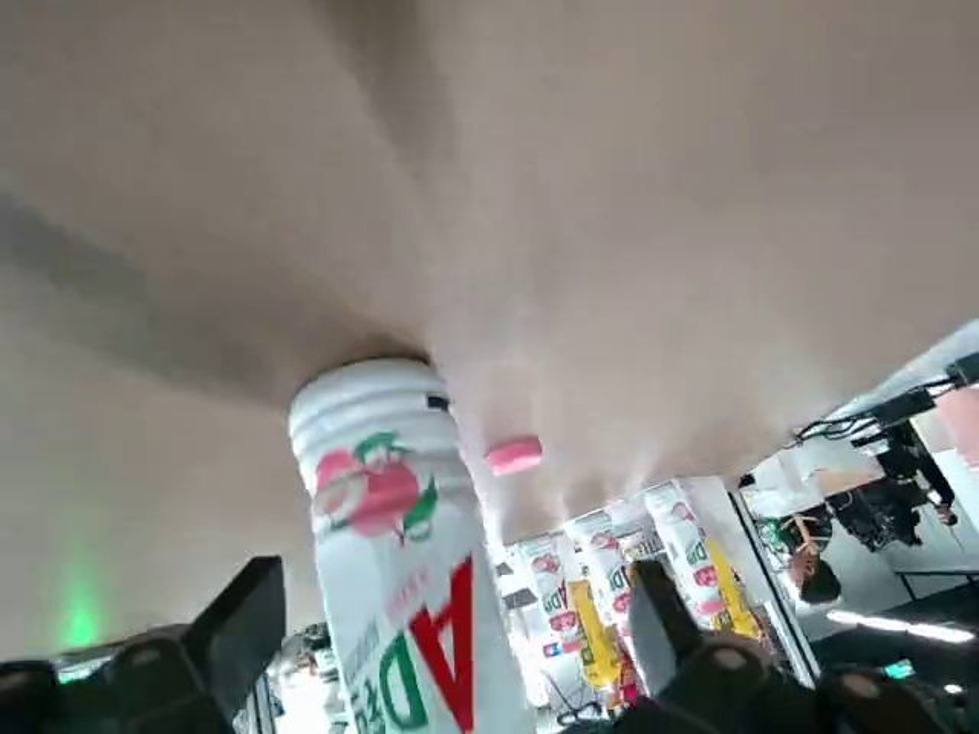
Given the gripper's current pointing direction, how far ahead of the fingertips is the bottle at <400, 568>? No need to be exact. About 4 cm.
